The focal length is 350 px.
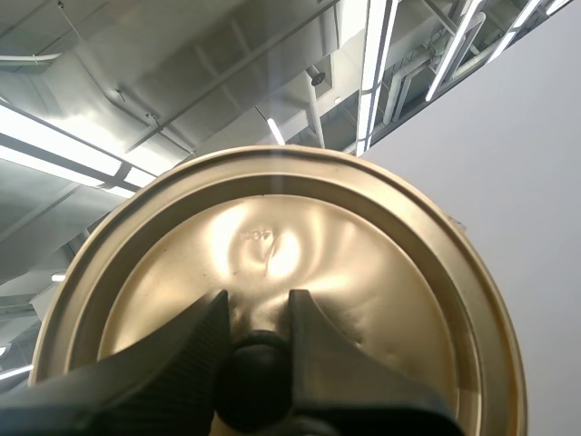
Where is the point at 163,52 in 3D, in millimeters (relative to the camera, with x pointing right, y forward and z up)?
(-571, 1504, 708)

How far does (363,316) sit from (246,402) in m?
0.05

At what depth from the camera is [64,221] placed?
214.5cm

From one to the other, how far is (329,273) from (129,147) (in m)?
1.97

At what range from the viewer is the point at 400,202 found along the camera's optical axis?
13.6cm

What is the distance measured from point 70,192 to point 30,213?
0.797ft

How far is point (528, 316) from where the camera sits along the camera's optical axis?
1.234 feet

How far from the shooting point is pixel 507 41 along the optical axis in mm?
2655

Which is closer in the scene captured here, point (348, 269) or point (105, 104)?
point (348, 269)

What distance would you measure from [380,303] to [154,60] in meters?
1.69

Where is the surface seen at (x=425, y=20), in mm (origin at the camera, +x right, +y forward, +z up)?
(918, 2501, 1407)

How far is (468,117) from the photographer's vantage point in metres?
0.41

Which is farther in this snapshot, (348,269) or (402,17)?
(402,17)

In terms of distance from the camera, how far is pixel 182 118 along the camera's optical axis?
6.142ft

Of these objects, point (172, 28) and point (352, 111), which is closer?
point (172, 28)

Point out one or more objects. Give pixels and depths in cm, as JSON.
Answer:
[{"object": "gold lid", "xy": [273, 246], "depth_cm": 13.9}]

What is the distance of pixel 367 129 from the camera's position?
2874 millimetres

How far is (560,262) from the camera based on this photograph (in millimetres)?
374
